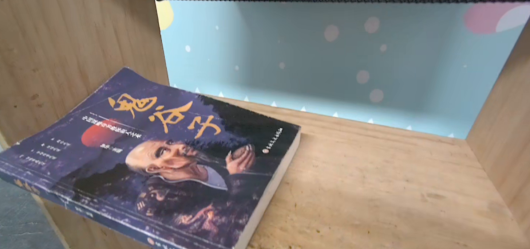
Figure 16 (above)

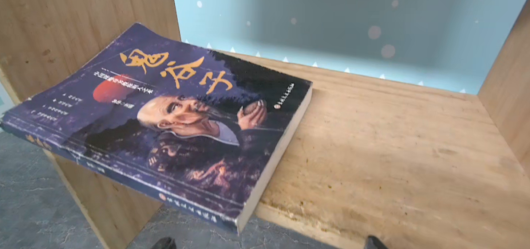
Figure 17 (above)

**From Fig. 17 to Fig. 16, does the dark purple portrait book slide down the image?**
yes

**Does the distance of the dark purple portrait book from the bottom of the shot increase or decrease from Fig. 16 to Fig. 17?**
increase

